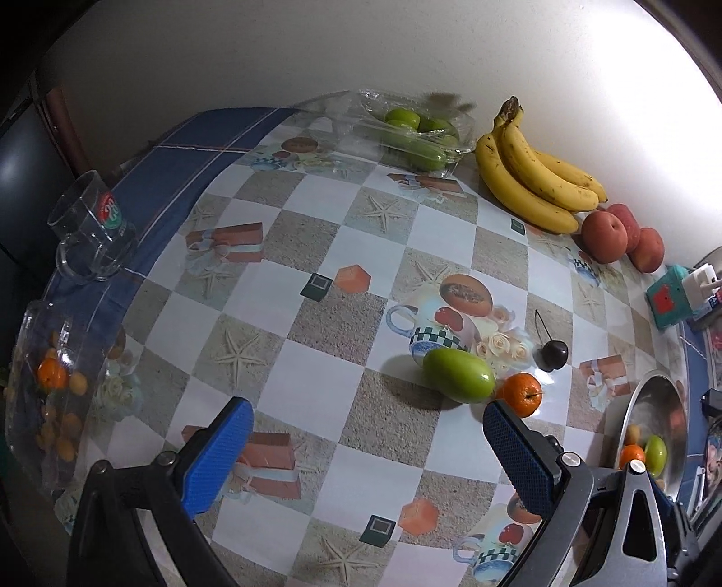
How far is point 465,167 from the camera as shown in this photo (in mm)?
330

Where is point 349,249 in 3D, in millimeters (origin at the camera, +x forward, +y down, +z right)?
(253, -63, -15)

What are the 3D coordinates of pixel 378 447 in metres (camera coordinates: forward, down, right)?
(0.187, 0.095, 0.009)

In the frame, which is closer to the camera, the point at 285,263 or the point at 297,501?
the point at 297,501

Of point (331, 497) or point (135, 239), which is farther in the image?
point (135, 239)

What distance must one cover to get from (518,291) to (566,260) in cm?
11.0

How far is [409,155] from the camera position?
0.983ft

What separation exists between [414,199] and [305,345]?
0.197 meters

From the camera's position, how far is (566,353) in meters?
0.207

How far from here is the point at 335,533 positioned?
156 mm

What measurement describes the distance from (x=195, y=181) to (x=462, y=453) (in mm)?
435

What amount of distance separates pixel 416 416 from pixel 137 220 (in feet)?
1.335

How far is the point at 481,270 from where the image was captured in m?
0.255

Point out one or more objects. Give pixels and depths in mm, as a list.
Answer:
- green fruit [458,375]: 181 mm
- small orange [522,393]: 181 mm
- stemmed cherry [554,355]: 209 mm

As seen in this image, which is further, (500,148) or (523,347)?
(500,148)

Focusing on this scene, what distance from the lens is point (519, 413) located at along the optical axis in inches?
7.15

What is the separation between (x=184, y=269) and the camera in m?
0.235

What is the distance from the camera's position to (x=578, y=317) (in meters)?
0.243
